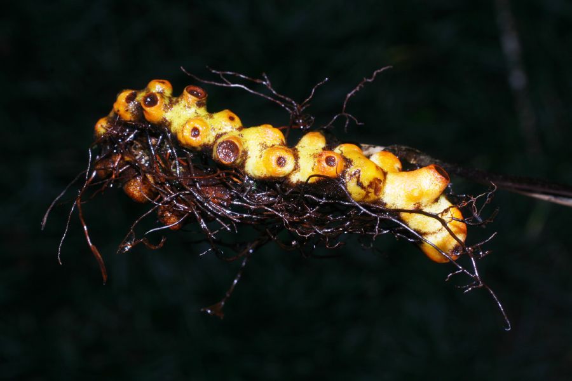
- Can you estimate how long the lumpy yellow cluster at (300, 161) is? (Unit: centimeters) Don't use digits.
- Nine centimetres
